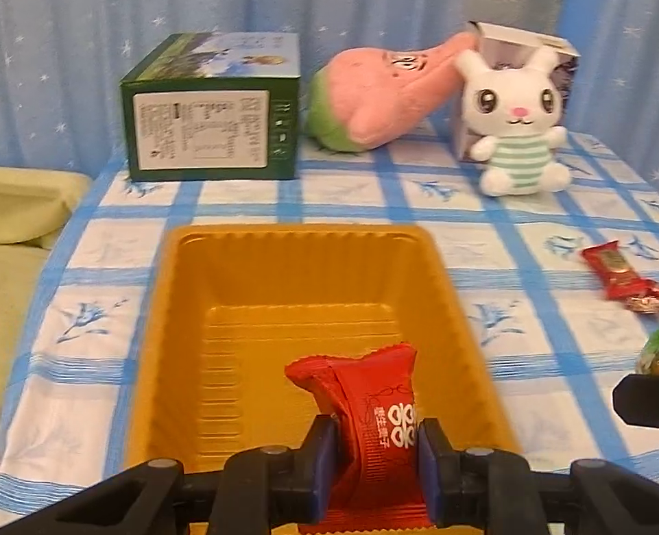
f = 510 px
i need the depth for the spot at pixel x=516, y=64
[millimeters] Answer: 591
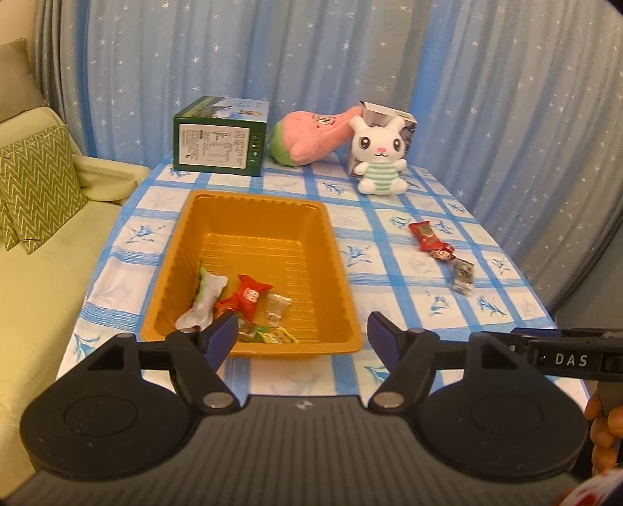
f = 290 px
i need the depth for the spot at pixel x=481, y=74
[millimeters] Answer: 665
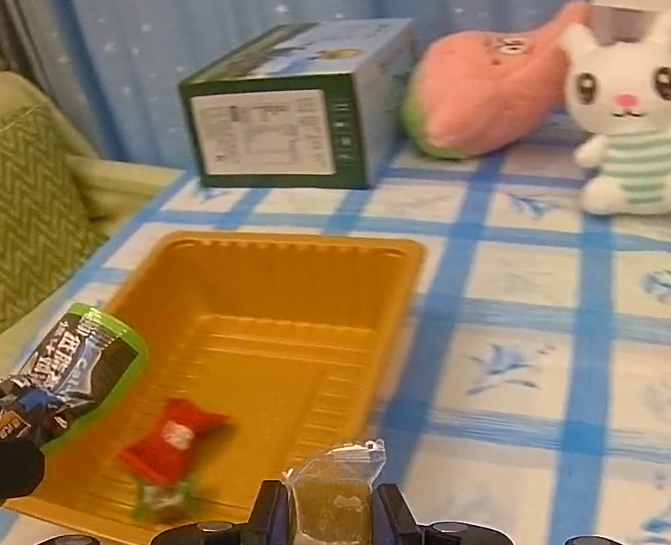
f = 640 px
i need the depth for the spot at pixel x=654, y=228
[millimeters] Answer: 543
